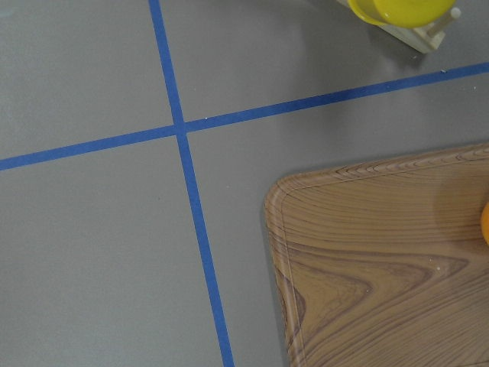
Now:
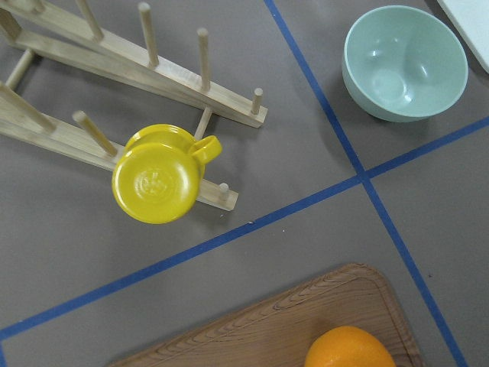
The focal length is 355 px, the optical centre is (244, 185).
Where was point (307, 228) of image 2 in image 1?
out of view
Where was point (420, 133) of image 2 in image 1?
out of view
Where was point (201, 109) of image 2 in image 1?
out of view
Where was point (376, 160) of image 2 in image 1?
out of view
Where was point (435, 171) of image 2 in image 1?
out of view
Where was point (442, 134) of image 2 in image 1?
out of view
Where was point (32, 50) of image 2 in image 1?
out of view
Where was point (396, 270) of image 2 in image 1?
out of view
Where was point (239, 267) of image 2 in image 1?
[423, 113]
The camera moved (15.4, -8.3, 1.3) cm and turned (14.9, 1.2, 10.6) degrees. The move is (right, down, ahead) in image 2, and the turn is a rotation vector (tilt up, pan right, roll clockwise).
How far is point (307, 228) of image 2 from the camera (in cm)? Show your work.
In image 1: out of view, so can't triangulate
Estimated depth ~ 33.6 cm
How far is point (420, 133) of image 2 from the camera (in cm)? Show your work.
In image 1: out of view, so can't triangulate
Estimated depth ~ 36.8 cm
